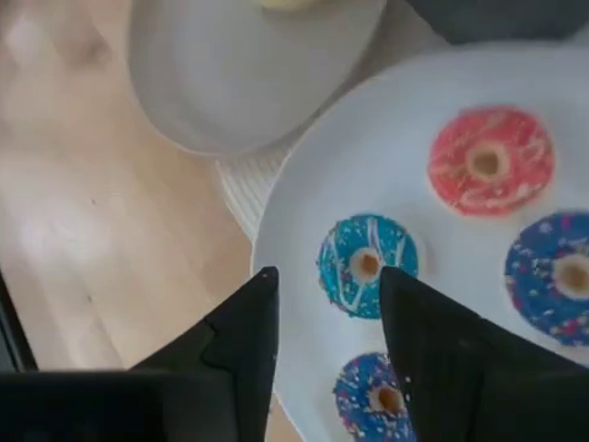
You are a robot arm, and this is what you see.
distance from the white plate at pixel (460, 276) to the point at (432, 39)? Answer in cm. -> Around 11.2 cm.
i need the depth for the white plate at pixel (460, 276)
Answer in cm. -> The depth is 17.0 cm.
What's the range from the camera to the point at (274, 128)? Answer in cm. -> 22.1 cm or so.
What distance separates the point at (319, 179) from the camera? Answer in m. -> It's about 0.191 m away.
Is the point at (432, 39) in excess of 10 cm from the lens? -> Yes
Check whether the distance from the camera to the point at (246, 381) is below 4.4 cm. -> No
